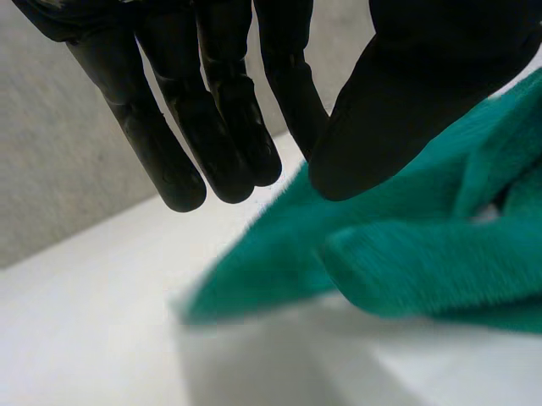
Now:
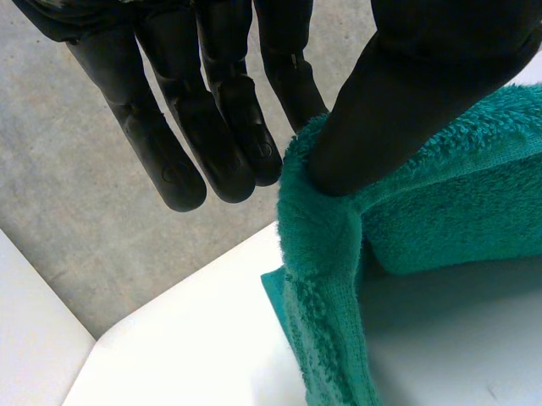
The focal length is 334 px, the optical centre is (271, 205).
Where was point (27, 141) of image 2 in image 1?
out of view
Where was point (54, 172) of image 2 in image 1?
out of view
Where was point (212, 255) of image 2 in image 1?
[80, 225]
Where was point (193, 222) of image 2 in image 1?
[57, 186]
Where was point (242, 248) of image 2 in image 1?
[116, 221]
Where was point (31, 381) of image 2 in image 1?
out of view
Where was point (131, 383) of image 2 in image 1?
out of view
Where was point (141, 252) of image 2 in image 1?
out of view
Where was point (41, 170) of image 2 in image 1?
out of view
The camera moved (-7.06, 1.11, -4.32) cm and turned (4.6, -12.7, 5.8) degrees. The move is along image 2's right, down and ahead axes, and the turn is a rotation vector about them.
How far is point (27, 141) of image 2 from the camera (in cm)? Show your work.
In image 1: out of view, so can't triangulate
Depth ≈ 56.4 cm
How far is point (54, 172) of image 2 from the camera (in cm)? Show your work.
In image 1: out of view, so can't triangulate
Depth ≈ 58.1 cm
